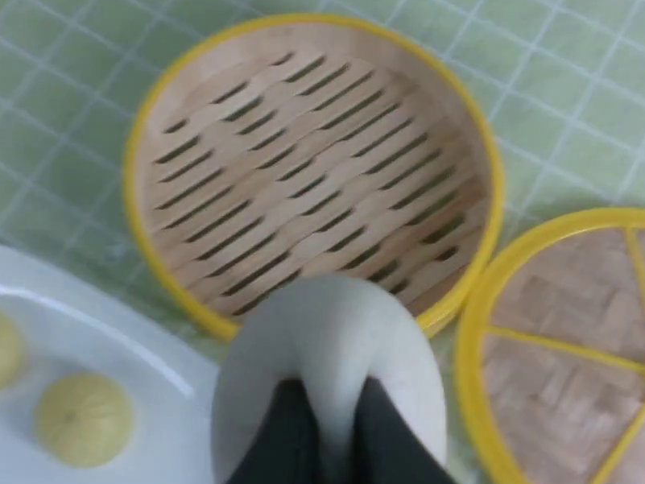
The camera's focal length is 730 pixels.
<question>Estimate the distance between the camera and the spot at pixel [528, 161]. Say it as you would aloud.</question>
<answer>Fifty centimetres</answer>
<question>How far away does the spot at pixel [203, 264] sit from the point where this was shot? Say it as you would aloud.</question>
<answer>Forty-five centimetres</answer>
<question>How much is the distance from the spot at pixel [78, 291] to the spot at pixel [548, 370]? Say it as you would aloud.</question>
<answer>Thirty centimetres</answer>
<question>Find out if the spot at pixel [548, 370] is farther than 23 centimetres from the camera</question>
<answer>Yep</answer>
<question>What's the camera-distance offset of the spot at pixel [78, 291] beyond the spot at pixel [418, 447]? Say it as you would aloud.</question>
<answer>Thirty-eight centimetres</answer>
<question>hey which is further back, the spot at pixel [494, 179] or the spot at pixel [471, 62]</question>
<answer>The spot at pixel [471, 62]</answer>
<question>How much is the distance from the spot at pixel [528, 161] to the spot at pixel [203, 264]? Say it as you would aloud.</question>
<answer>Twenty-three centimetres</answer>
